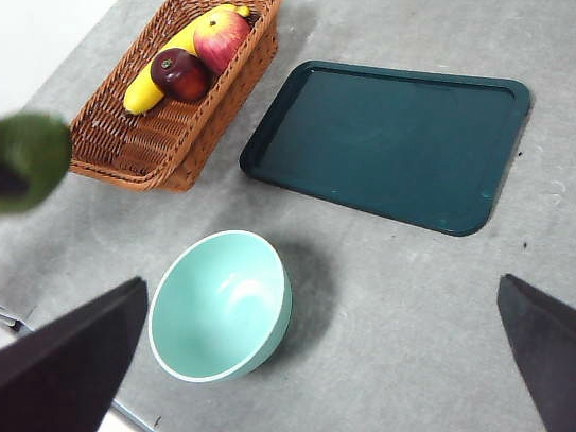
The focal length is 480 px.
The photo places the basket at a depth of 598 mm.
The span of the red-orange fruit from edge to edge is 68 mm.
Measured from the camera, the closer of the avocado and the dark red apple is the avocado.
